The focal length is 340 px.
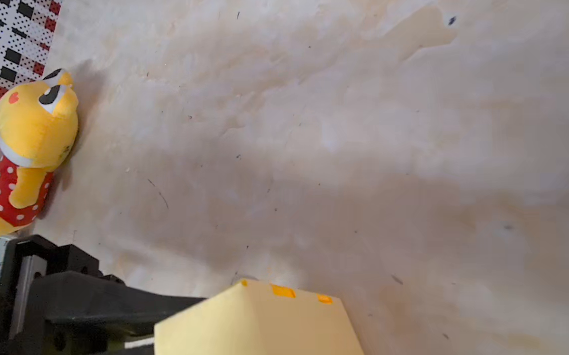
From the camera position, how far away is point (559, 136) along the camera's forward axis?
0.565ft

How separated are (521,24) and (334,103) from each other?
0.10 metres

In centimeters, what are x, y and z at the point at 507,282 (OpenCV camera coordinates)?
(10.5, 4.8, 16.6)

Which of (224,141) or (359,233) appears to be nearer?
(359,233)

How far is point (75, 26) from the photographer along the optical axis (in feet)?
1.71

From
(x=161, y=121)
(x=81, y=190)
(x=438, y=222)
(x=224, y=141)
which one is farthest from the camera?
(x=81, y=190)

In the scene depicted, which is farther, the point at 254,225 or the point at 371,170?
the point at 254,225

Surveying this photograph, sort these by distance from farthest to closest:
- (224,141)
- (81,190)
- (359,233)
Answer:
1. (81,190)
2. (224,141)
3. (359,233)

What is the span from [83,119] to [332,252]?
1.281 feet

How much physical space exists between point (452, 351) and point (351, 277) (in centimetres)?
6.1

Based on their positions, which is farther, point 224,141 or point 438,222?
point 224,141

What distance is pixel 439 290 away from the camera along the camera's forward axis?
0.588ft

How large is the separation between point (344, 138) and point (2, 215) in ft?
1.41

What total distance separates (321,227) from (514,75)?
127mm

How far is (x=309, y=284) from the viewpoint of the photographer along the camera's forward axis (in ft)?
0.71

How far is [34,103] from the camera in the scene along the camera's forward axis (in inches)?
14.78

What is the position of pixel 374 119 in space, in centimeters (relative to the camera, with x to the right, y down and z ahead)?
(5.6, -3.3, 22.2)

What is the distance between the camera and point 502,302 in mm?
165

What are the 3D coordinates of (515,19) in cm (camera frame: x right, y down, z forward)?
(12.0, -7.6, 19.6)

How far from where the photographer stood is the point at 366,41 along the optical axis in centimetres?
23.9

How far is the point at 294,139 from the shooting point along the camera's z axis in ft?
0.82

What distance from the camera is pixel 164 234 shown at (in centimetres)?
30.1

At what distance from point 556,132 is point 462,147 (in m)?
0.04
